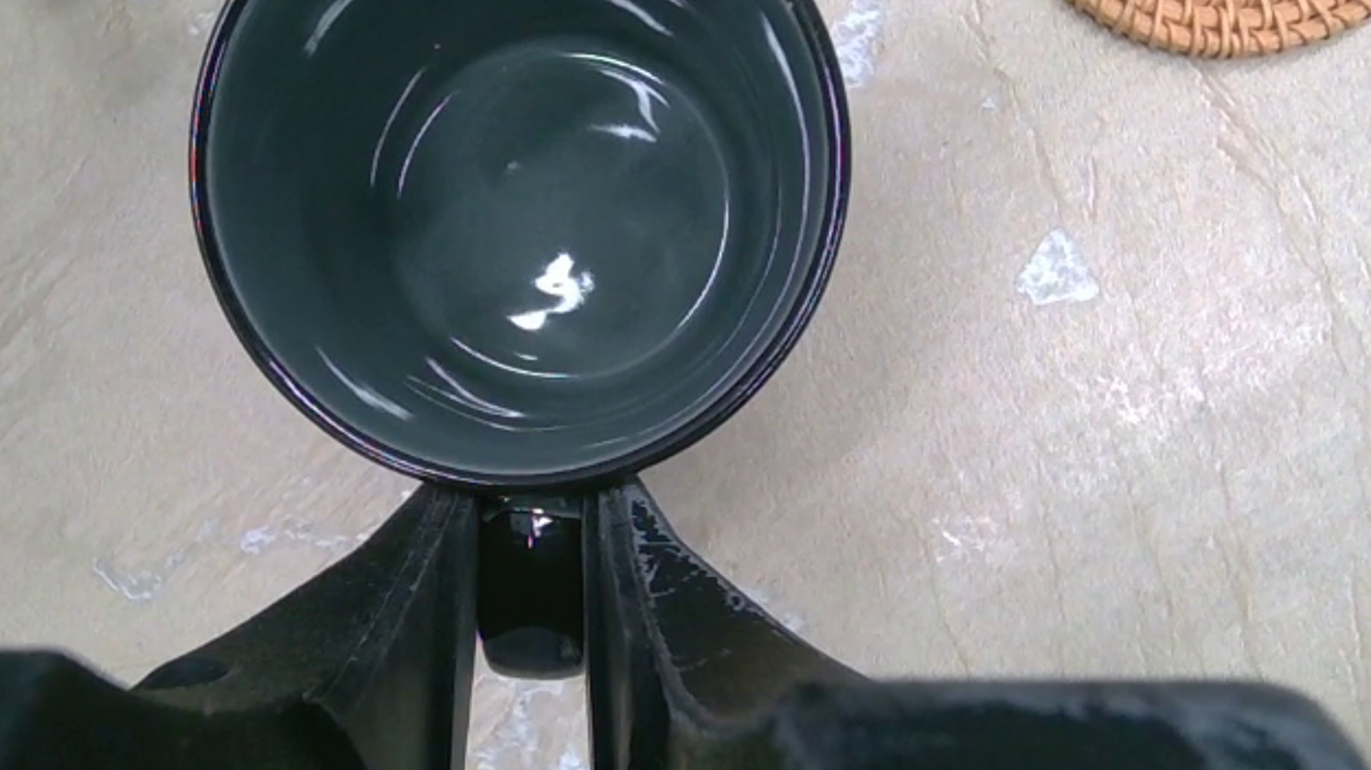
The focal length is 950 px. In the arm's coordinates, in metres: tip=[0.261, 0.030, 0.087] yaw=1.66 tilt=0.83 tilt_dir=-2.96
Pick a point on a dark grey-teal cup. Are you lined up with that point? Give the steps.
Dark grey-teal cup: at (523, 123)
Going straight down, the gripper lands at: (537, 491)
Offset right in the picture ~ -0.006 m
Offset up in the picture ~ 0.061 m
Picture right, in the arm's axes = (cos(yaw), sin(yaw)) = (cos(1.66), sin(1.66)) = (-0.089, 0.996)
Picture up, in the arm's axes = (-sin(yaw), cos(yaw)) = (-0.996, -0.089)
Move = offset right * picture right + offset up * picture up = -0.006 * (-0.089, 0.996) + 0.061 * (-0.996, -0.089) = (-0.060, -0.011) m
New position = tip + move = (0.261, 0.030) + (-0.060, -0.011) = (0.201, 0.019) m
Distance to move = sqrt((-0.060)**2 + (-0.011)**2) = 0.061 m
Lined up (within 0.02 m)? 0.061 >= 0.02, so no
